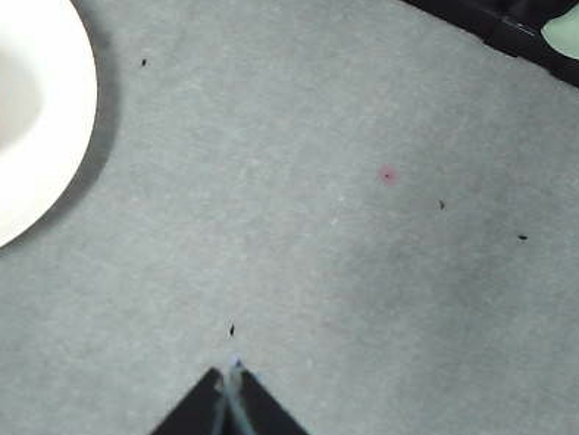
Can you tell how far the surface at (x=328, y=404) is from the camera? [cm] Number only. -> 36.5
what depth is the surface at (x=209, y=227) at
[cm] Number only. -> 37.5
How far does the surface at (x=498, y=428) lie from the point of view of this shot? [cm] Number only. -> 38.4
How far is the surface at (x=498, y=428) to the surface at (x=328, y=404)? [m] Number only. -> 0.100
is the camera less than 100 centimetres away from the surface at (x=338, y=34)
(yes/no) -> Yes.
